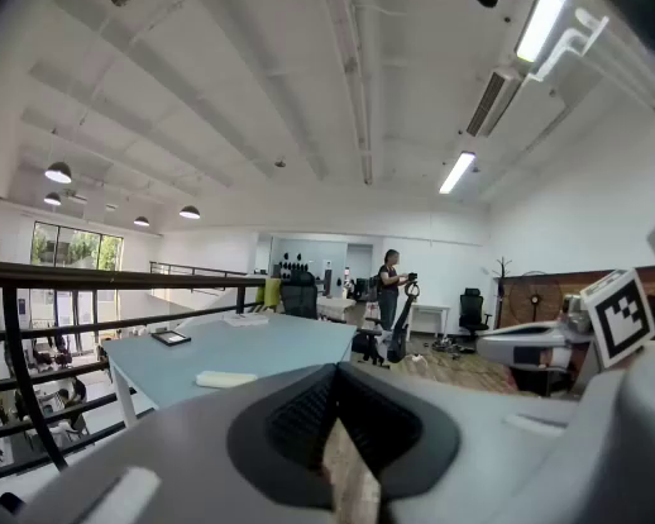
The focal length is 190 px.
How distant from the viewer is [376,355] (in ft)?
5.376

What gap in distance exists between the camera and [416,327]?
3.666 metres

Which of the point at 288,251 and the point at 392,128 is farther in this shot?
the point at 288,251

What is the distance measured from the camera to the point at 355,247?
590.1 centimetres

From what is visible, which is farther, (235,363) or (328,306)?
(328,306)

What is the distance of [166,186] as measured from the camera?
4220 millimetres

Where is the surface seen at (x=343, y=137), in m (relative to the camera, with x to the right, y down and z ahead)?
(0.272, -2.211, 3.046)

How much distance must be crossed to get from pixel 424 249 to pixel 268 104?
13.101 ft

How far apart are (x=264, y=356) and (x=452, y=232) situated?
4392mm

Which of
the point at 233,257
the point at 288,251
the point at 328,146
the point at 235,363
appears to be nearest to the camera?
the point at 235,363

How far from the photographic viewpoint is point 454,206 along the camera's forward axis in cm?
377.9

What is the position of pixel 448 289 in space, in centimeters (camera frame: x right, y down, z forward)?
(256.6, 56.3, 361.7)

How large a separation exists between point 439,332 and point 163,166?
7396 mm

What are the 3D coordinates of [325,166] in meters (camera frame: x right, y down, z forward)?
(-0.046, -2.146, 4.039)

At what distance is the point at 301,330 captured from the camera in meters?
1.060

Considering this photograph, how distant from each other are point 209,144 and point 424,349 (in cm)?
566.5

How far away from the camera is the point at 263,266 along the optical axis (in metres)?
5.735

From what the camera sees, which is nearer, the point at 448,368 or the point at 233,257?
the point at 448,368

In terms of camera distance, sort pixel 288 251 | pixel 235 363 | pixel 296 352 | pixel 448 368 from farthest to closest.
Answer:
pixel 288 251 → pixel 448 368 → pixel 296 352 → pixel 235 363

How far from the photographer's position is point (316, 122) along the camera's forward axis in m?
2.759

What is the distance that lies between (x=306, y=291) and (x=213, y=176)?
4203 millimetres

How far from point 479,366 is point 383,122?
374.1cm

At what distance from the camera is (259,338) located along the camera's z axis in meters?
0.844
